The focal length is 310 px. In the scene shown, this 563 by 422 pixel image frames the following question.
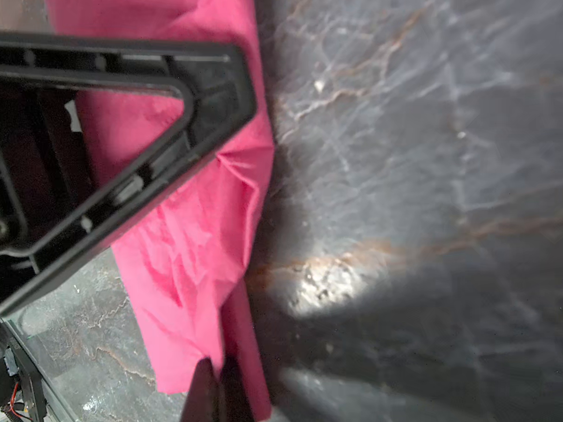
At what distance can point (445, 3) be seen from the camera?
0.184 feet

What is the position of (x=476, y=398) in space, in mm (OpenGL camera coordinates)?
(34, -32, -66)

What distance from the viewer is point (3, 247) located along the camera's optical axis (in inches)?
2.45

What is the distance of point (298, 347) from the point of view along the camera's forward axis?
0.087 meters

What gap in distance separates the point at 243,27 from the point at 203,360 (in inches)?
3.24

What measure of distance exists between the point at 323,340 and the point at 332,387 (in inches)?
0.45

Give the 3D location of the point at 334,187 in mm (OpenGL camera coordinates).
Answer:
(11, 5, -73)

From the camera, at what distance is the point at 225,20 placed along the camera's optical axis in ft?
0.229

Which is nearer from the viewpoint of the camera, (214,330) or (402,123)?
(402,123)

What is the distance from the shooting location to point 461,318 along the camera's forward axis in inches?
2.53

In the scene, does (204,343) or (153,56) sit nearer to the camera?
(153,56)

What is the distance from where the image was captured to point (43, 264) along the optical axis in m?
0.064

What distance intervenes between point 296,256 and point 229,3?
5.8 cm

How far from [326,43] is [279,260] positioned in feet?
0.162

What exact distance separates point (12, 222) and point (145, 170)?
3.7 cm

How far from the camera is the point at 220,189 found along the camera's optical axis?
0.263ft

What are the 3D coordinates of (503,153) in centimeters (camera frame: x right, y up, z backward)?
(3.3, 0.8, -5.6)

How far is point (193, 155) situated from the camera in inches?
2.59

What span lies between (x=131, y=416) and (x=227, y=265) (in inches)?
5.60

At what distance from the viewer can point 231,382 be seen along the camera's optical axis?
0.265 feet
